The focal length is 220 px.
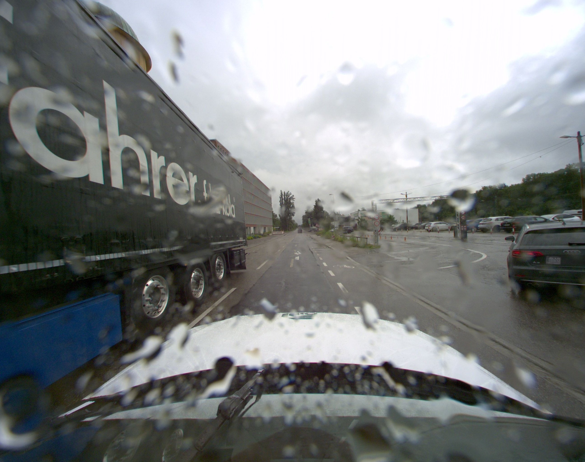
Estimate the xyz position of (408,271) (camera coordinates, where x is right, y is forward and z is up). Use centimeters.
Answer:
(375, 736, -139)

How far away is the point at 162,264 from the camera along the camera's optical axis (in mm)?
3124

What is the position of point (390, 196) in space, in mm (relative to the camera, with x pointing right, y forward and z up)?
(7039, 16455, 2437)

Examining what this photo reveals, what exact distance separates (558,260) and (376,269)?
14.9ft

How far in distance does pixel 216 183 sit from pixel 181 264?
2.95 meters

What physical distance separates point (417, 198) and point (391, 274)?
12.8m

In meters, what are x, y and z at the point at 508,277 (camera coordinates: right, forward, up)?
(4.27, 4.41, -0.95)

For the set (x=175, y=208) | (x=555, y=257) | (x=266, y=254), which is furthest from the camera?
(x=266, y=254)

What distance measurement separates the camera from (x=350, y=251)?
1400cm

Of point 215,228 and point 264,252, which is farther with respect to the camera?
point 264,252

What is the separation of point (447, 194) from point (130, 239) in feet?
66.1

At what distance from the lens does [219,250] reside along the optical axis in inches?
218

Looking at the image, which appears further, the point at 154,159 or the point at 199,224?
the point at 199,224

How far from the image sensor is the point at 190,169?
4414mm

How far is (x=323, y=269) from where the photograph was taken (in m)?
8.23

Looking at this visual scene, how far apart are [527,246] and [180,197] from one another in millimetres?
6627

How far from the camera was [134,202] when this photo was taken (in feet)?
9.18

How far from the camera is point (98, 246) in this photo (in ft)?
7.53

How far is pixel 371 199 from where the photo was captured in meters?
17.3

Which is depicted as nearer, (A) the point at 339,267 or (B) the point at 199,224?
(B) the point at 199,224

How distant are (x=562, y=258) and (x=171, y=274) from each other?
687 cm

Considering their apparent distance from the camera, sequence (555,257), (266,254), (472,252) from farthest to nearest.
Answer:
(266,254) > (472,252) > (555,257)

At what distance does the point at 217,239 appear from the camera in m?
5.57
